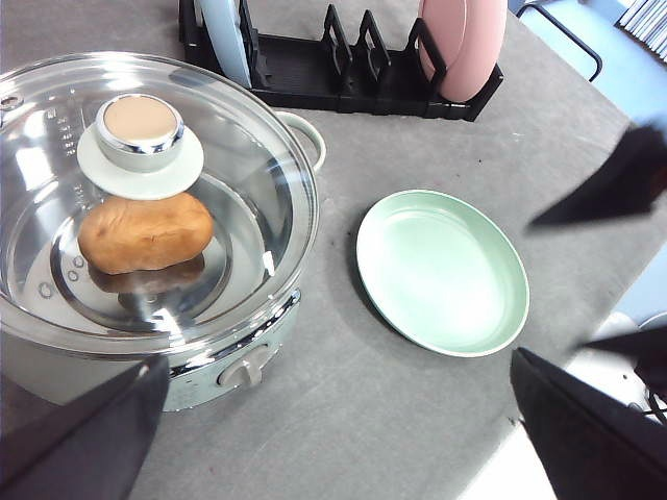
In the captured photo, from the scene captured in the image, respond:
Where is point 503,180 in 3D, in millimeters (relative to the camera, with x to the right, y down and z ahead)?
(218, -95, 658)

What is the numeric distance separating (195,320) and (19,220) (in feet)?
0.48

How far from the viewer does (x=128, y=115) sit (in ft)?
0.89

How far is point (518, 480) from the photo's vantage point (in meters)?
0.43

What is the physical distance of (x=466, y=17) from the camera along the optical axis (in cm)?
54.9

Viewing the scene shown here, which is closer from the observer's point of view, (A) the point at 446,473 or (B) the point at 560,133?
(A) the point at 446,473

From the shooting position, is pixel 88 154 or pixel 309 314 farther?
pixel 309 314

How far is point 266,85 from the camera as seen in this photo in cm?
58.1

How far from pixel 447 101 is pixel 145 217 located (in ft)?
1.55

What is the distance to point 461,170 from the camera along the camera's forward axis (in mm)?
643

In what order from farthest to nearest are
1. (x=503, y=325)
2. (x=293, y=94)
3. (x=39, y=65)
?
(x=293, y=94) → (x=503, y=325) → (x=39, y=65)

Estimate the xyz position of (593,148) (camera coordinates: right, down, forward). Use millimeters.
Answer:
(400, -164, 773)

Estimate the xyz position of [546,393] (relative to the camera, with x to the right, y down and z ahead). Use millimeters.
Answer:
(41, 29, 97)

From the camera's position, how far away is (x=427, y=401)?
44.9cm

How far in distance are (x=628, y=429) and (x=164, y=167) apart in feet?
0.89

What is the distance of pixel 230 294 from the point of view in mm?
411

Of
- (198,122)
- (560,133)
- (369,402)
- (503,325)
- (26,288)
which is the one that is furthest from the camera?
(560,133)

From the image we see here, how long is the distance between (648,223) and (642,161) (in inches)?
21.52

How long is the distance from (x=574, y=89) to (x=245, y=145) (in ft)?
2.30

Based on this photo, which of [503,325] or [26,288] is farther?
[503,325]

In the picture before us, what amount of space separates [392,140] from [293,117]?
243 millimetres

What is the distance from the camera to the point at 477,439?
44.4cm

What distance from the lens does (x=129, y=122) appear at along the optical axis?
27.0cm
